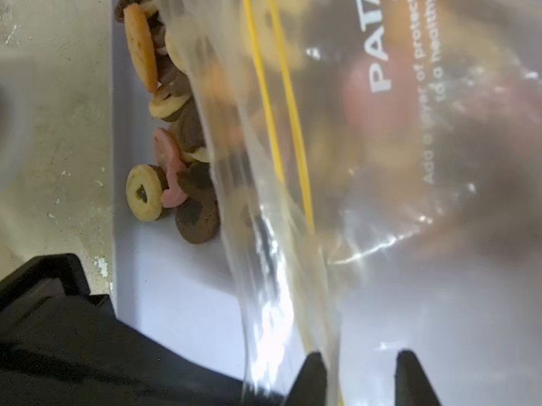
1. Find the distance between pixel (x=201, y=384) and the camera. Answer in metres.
approx. 0.114 metres
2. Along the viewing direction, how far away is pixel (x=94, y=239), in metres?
approx. 0.294 metres
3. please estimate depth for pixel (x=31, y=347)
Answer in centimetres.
approx. 12.0 centimetres
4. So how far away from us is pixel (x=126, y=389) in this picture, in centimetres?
approx. 11.3 centimetres
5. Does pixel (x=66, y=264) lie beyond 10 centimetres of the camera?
yes
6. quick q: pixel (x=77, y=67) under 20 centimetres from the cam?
no
